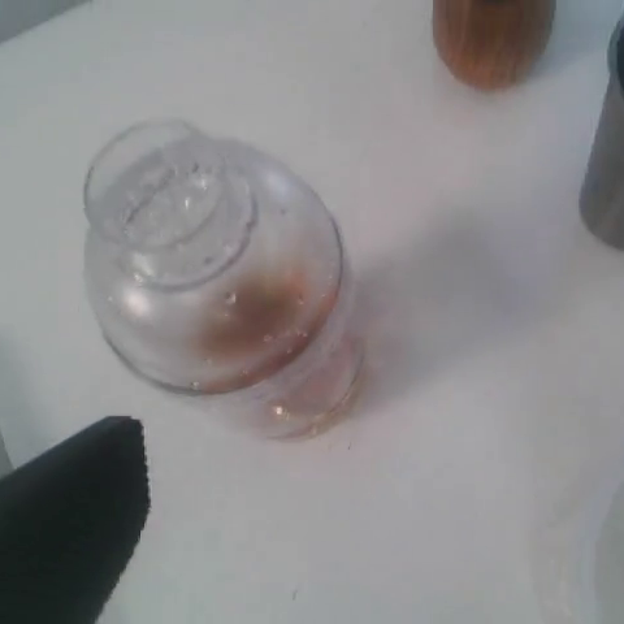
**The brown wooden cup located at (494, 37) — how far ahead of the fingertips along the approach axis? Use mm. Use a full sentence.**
The forward offset of the brown wooden cup located at (494, 37) from the gripper's fingertips along the approach axis is 303 millimetres.

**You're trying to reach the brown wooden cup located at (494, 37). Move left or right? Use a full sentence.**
To line up with the brown wooden cup located at (494, 37), the gripper must shift right.

